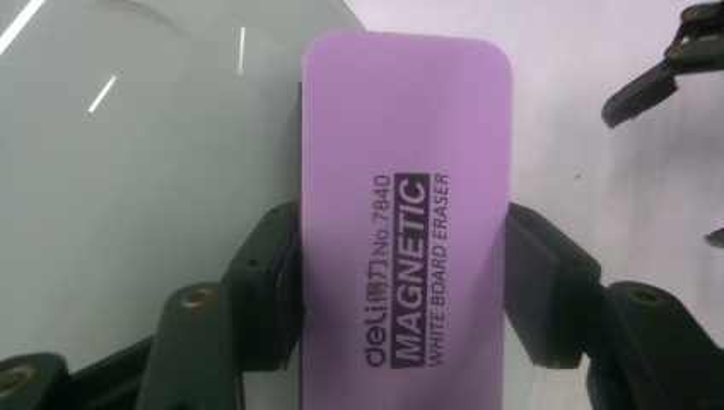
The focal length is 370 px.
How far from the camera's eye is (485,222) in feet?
0.290

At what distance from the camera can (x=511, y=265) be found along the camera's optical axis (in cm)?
8.6

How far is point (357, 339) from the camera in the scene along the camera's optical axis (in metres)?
0.085

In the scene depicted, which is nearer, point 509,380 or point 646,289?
point 646,289

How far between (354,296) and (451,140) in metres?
0.043

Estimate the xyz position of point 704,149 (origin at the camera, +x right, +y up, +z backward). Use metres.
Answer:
(0.238, 0.039, -0.256)

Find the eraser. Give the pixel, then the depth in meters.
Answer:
[407,171], 0.086 meters

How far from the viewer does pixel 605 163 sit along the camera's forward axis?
27.3cm

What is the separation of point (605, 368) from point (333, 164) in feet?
0.214

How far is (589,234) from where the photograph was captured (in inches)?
10.05

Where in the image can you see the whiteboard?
[128, 171]

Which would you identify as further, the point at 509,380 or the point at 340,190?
the point at 509,380

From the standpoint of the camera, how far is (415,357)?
86 mm

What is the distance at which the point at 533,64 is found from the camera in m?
0.334

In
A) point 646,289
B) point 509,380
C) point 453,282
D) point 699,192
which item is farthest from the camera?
point 699,192

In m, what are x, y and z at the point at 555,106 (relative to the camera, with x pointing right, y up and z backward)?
(0.161, 0.082, -0.308)

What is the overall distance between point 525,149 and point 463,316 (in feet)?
0.814

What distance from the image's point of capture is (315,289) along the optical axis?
0.084 m

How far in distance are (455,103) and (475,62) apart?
0.011 m
